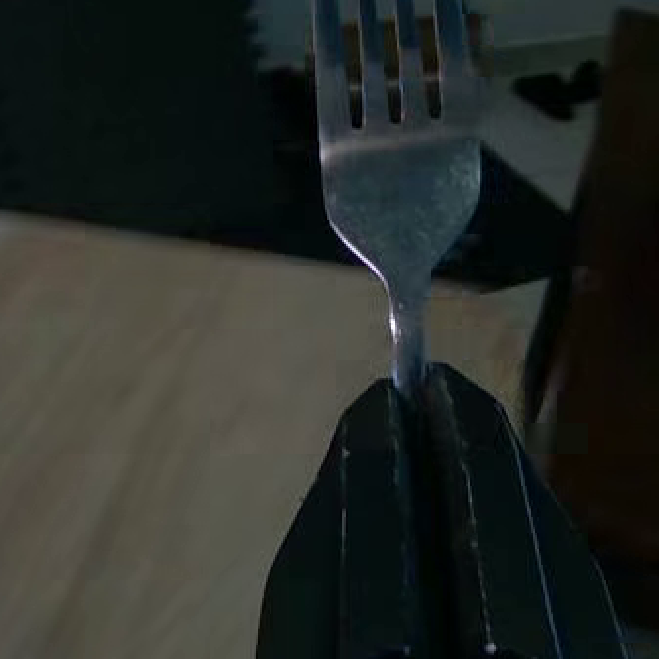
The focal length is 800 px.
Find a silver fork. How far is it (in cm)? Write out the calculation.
Pixel: (400, 179)
Opposite edges: (320, 131), (475, 122)
Span in pixels = √((475 - 320)² + (131 - 122)²) = 155 px
Real span ≈ 2.3 cm
Depth = focal length · real span / span in pixels = 800 · 2.3 / 155 = 11.9 cm
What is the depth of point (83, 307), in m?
0.341
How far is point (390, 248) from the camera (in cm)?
11.4
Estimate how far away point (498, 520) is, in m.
0.074
